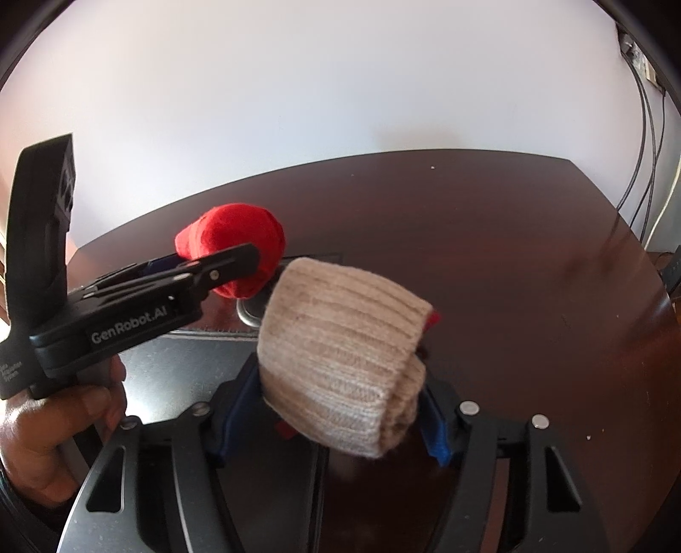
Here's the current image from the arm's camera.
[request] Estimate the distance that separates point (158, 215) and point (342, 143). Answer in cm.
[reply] 35.9
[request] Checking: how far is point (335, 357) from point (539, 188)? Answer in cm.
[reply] 29.8
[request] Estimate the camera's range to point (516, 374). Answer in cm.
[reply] 12.3
